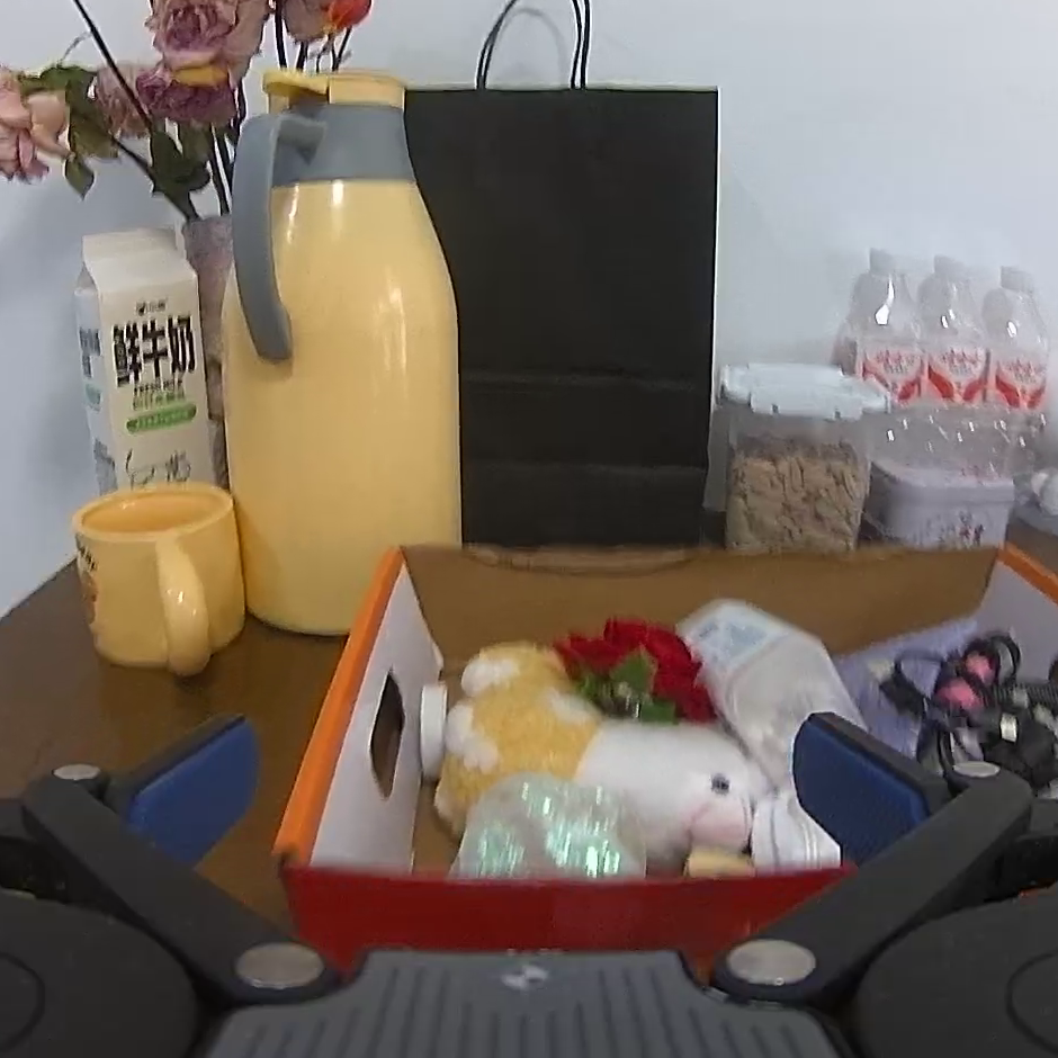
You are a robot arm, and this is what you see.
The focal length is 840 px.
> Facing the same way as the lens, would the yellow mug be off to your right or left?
left
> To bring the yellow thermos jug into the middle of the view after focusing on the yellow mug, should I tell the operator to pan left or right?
right
